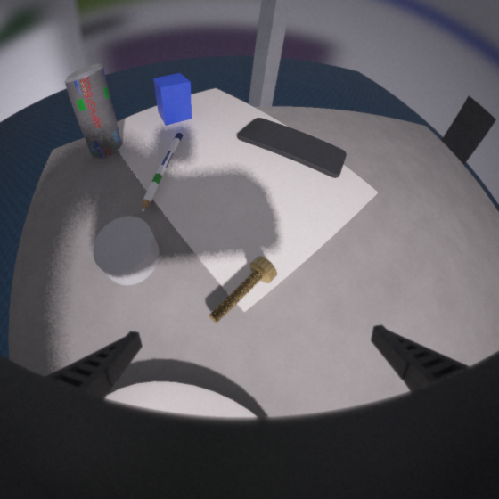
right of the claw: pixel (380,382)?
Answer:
Yep
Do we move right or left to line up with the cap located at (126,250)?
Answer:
Left
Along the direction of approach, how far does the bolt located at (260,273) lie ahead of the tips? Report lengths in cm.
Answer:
10.6 cm
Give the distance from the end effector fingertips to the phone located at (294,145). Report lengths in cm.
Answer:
29.3 cm
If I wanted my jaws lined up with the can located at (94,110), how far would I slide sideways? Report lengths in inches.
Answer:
7.8 in to the left
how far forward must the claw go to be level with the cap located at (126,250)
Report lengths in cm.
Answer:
9.6 cm
